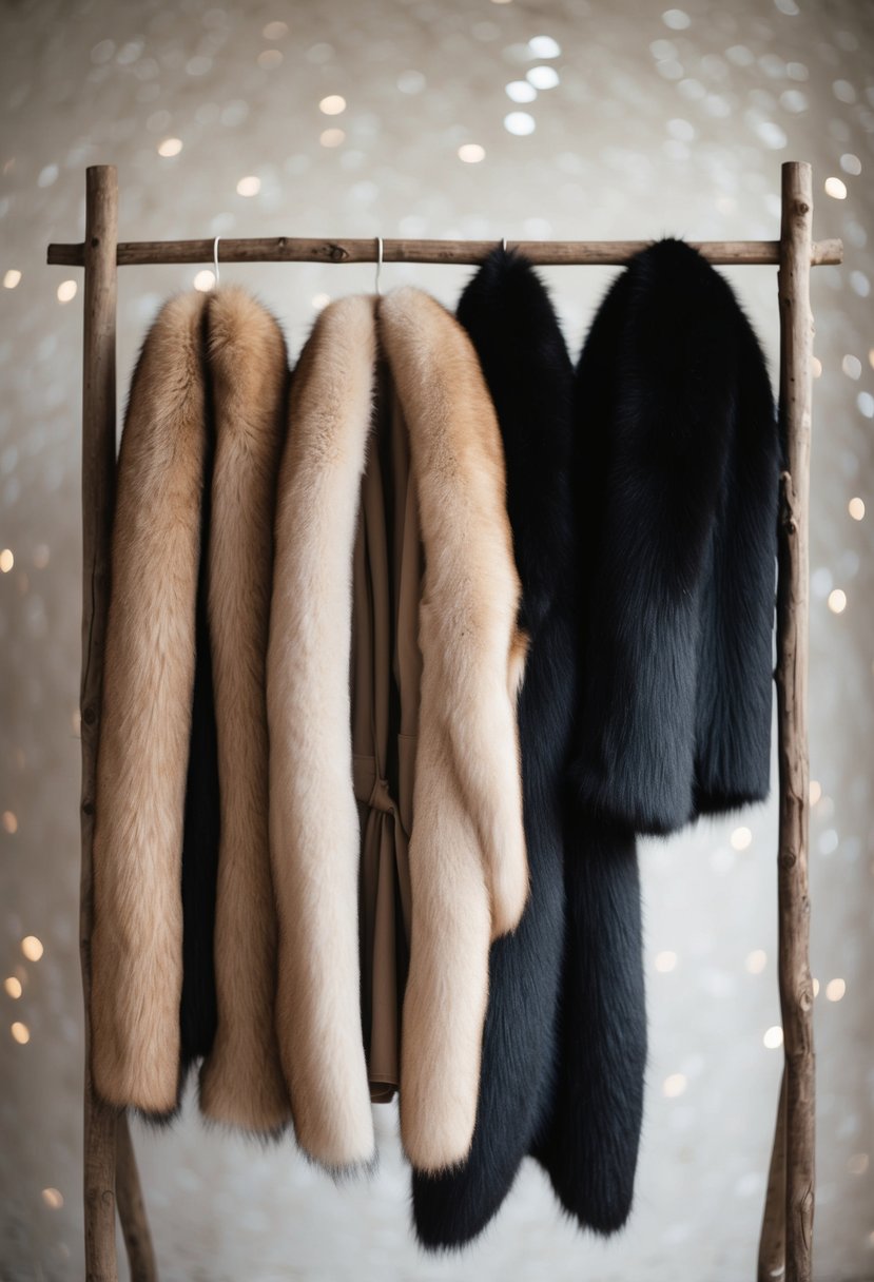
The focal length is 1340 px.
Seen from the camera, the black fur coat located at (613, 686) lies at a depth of 163 centimeters.
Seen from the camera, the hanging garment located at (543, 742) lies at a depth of 168 centimeters.
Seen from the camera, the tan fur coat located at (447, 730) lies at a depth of 158 centimeters.
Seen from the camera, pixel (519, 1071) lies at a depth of 166 centimeters.
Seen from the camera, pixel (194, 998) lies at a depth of 170 centimeters.
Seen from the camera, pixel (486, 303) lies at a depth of 170 centimeters.
